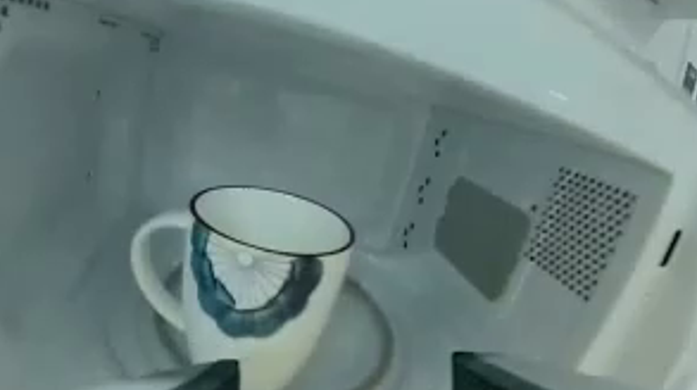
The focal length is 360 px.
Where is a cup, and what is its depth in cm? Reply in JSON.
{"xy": [265, 255], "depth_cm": 13.4}
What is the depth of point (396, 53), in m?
0.089
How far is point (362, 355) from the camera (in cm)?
23.1
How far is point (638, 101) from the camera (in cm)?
11.1
